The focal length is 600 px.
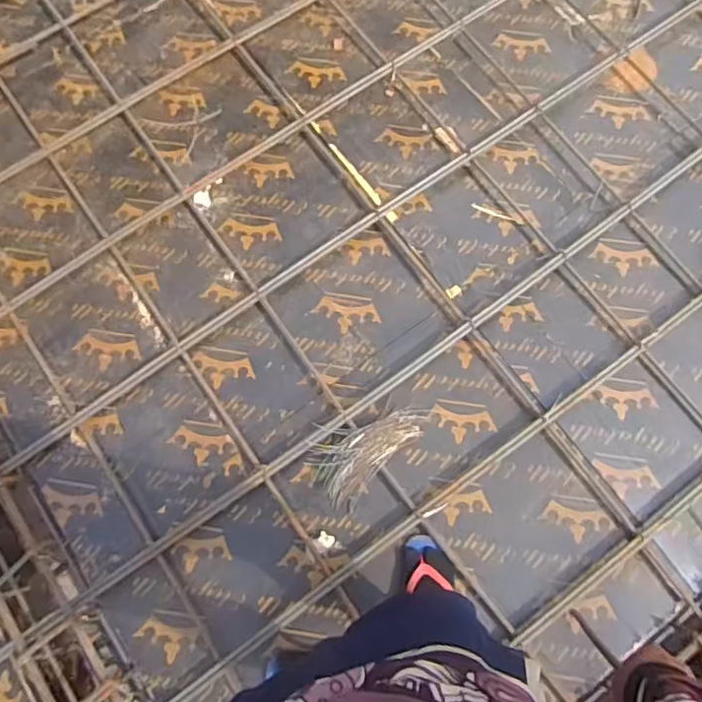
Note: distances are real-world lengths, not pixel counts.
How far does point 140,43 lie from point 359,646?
1.615 metres

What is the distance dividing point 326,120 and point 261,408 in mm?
758

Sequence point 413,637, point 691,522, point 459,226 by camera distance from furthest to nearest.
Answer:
point 459,226
point 691,522
point 413,637

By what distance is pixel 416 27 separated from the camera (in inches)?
62.97

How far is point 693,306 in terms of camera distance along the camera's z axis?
4.575 ft

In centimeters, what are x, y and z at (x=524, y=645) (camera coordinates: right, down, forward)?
(35.4, 60.0, 124.5)

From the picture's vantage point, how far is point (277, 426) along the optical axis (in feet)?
4.558

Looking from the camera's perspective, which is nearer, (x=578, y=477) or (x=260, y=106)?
(x=578, y=477)

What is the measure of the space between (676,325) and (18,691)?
165.0cm

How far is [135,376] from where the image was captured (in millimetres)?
1434

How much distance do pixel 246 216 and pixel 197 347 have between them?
1.141ft

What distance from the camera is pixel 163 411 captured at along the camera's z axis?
1.415 meters

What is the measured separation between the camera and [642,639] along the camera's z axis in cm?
124.5

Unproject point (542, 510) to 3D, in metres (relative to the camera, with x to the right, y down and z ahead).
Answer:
(0.419, 0.348, 1.322)

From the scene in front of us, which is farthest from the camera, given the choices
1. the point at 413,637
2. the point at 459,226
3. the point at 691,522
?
the point at 459,226

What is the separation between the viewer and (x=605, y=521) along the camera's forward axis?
1302 millimetres

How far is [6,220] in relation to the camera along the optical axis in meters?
1.542

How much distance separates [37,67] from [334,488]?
136.0 centimetres

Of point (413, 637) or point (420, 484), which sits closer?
point (413, 637)

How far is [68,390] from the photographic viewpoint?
56.87 inches

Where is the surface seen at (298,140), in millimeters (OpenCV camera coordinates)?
(-133, -541, 1531)

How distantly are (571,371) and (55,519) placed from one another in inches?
47.66
